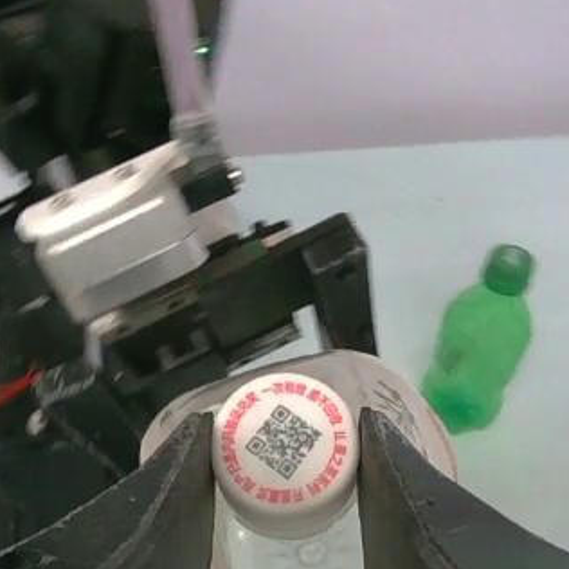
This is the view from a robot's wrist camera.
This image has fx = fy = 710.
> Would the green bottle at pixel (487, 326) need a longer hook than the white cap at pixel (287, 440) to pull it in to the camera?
Yes.
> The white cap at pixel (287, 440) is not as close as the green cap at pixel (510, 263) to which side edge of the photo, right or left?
Right.
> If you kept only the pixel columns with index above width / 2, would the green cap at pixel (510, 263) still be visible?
Yes.
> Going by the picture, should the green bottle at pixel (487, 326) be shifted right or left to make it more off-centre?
Right.
